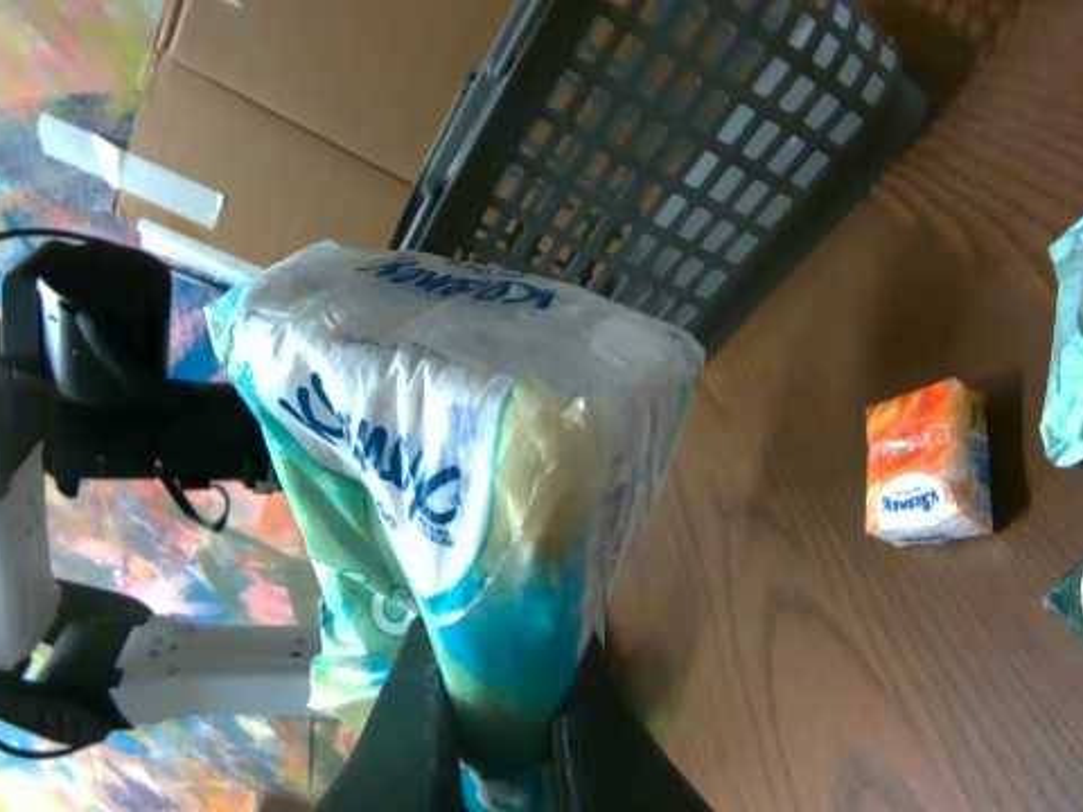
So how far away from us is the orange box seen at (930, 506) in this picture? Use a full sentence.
Seen from the camera, the orange box seen at (930, 506) lies at a depth of 337mm.
